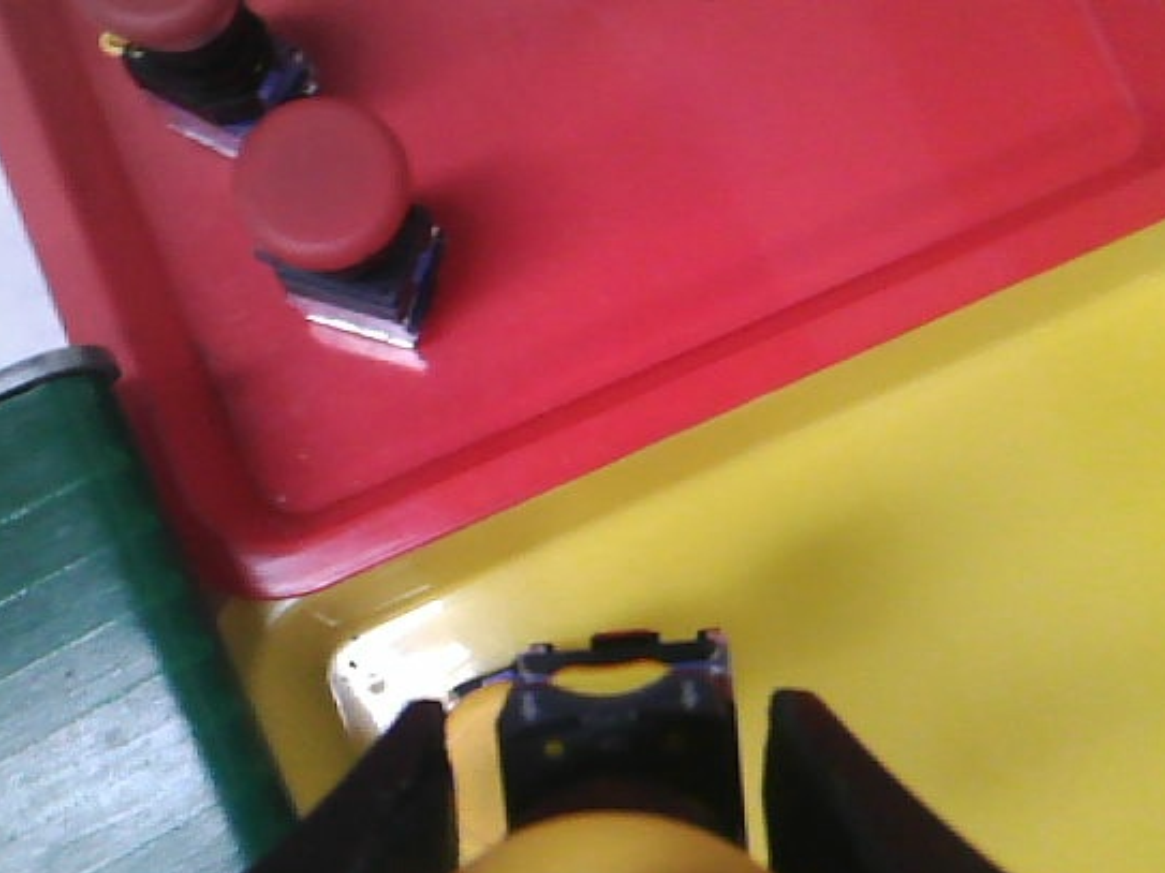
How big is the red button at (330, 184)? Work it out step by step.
Physical size ~ 3.7 cm
Edges: (234, 184), (408, 184)
Size in pixels = 408 - 234 = 174 px
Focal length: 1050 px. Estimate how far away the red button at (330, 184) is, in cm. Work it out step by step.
Depth = focal length * physical size / size in pixels = 1050 * 3.7 / 174 = 22.3 cm
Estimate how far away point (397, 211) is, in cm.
23.3
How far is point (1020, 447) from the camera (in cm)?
31.1
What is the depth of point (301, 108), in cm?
23.5
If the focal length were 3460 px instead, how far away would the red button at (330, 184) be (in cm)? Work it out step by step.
Depth = focal length * physical size / size in pixels = 3460 * 3.7 / 174 = 73.6 cm
